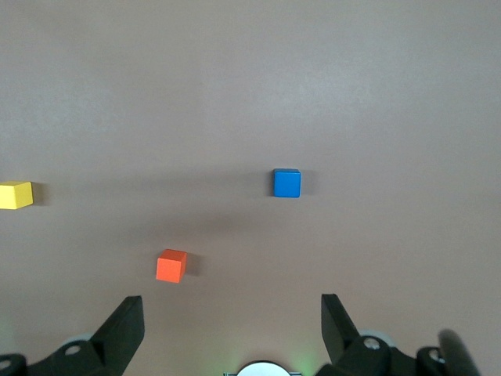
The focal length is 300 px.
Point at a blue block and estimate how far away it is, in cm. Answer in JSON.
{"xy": [287, 178], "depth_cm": 57.9}
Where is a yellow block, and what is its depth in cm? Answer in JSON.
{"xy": [16, 195], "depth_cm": 61.5}
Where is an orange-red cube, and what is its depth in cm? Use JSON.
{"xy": [171, 264], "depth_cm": 62.5}
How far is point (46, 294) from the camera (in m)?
0.710
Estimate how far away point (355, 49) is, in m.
0.569
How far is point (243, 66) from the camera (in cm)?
58.6
